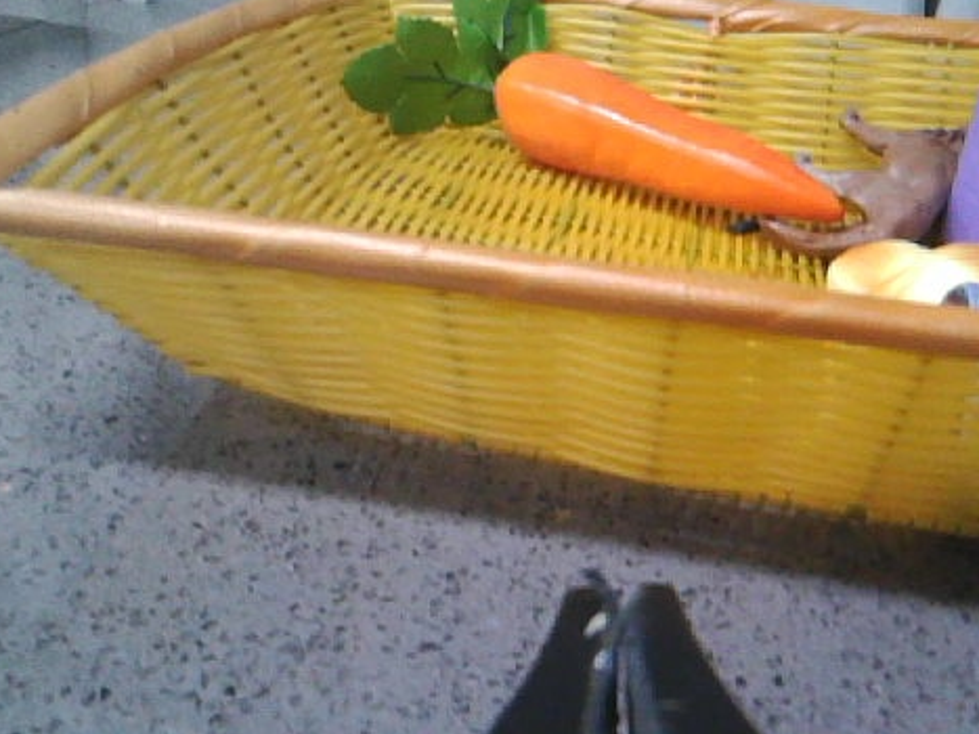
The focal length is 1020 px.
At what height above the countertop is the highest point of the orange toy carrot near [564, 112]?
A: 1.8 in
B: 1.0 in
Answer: A: 1.8 in
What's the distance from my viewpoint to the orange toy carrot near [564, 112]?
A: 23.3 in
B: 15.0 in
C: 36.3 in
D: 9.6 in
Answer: B: 15.0 in
